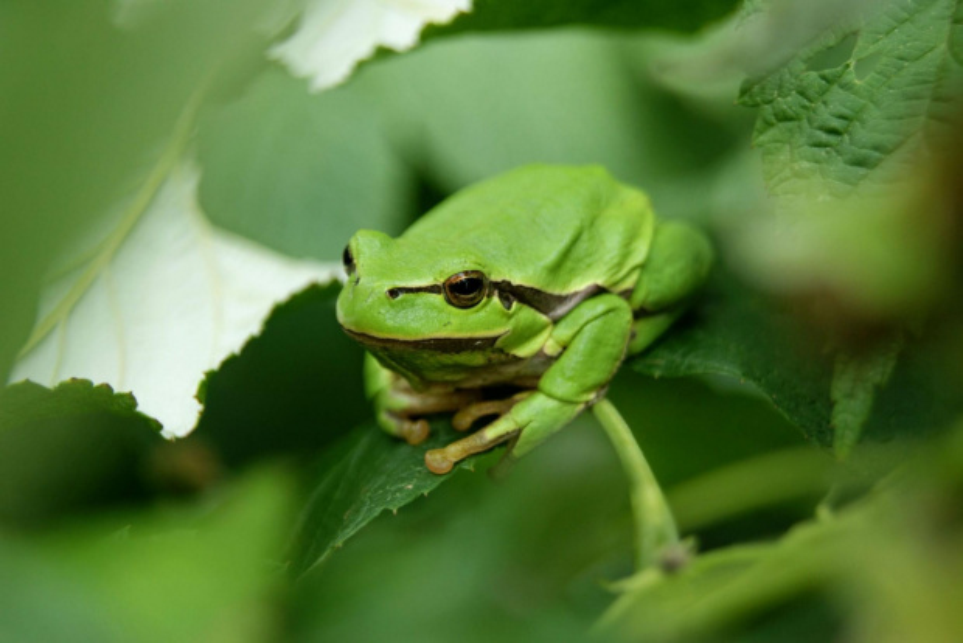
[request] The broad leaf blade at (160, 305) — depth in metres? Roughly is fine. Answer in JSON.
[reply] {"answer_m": 0.15}
